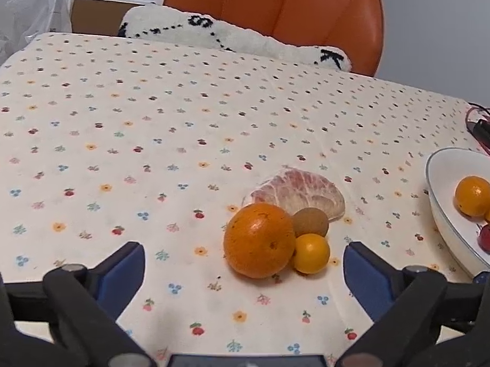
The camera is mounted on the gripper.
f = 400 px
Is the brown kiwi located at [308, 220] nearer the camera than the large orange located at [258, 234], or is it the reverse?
the large orange
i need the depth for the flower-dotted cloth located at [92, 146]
0.289 m
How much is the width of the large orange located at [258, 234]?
0.040 m
